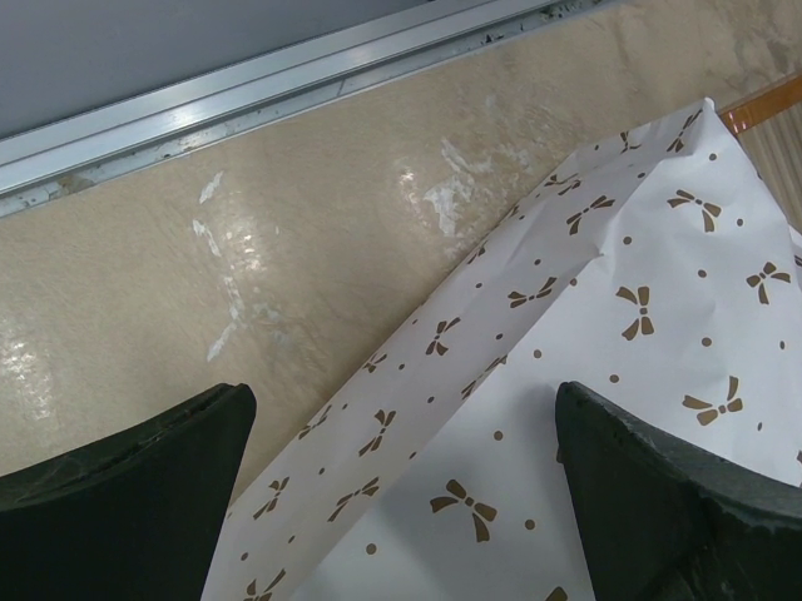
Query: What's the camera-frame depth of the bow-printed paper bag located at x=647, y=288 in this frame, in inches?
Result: It's about 6.5 inches away.
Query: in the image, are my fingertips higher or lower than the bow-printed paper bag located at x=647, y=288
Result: The fingertips are lower in the image.
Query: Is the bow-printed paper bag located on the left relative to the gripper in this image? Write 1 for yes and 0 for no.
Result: 0
